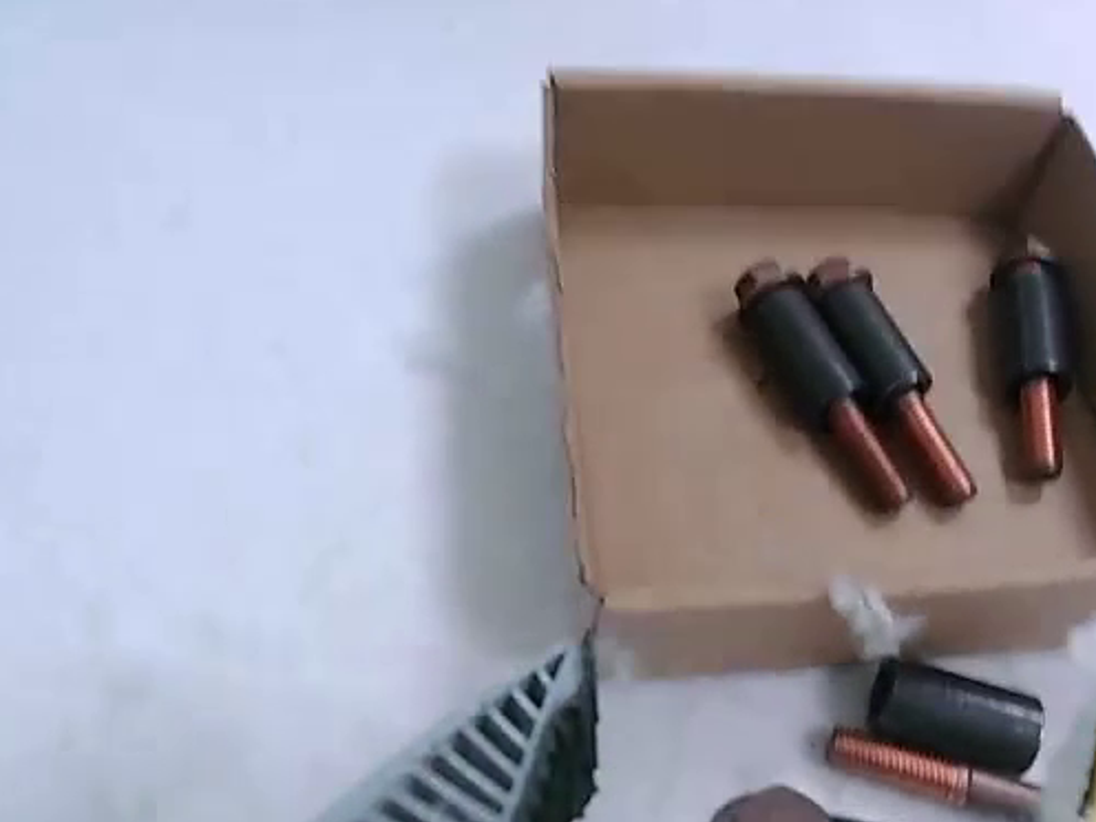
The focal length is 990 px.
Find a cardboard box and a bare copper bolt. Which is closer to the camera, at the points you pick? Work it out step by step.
Cardboard box: pixel (719, 524), depth ≈ 24.8 cm
Bare copper bolt: pixel (944, 778), depth ≈ 21.3 cm
Depths: 21.3 < 24.8
Closer: bare copper bolt
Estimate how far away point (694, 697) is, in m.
0.223
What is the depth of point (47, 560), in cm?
22.2
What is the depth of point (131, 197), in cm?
28.6
